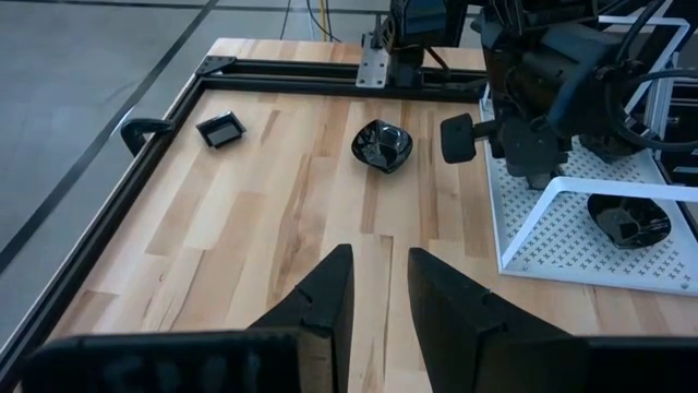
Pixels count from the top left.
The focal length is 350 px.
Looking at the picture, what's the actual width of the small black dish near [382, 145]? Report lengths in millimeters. 82
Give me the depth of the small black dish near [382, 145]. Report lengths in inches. 20.2
